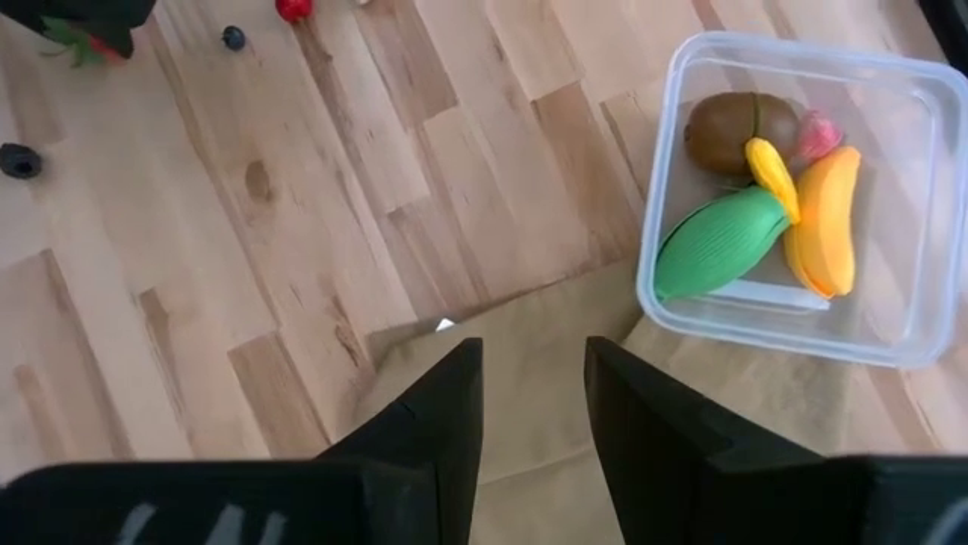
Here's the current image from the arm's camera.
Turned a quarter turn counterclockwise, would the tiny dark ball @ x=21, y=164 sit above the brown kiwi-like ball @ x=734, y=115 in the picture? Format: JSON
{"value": "no"}
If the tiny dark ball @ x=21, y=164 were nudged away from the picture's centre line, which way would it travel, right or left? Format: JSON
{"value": "left"}
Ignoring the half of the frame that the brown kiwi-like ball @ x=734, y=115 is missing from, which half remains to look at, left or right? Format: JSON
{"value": "right"}
